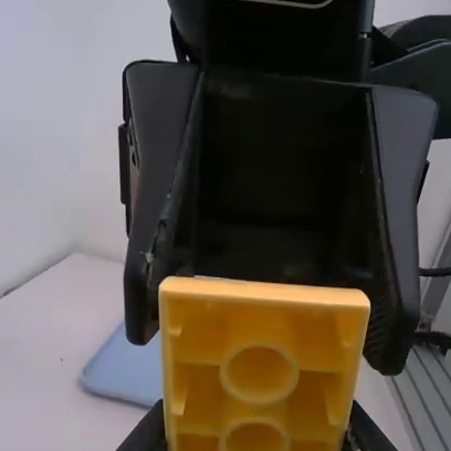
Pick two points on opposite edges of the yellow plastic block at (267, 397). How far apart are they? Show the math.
Real size ≈ 3.2 cm
Edge pixels: (164, 393), (351, 402)
Apparent size = sqrt((351 - 164)^2 + (402 - 393)^2) = 187 px
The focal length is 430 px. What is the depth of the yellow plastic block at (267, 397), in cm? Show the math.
Distance = focal length * real size / apparent size = 430 * 3.2 / 187 = 7.4 cm
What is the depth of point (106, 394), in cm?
54.9
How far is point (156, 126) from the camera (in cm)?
10.1
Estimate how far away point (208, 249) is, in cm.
14.7
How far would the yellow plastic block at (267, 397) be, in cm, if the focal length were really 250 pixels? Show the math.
Distance = focal length * real size / apparent size = 250 * 3.2 / 187 = 4.3 cm
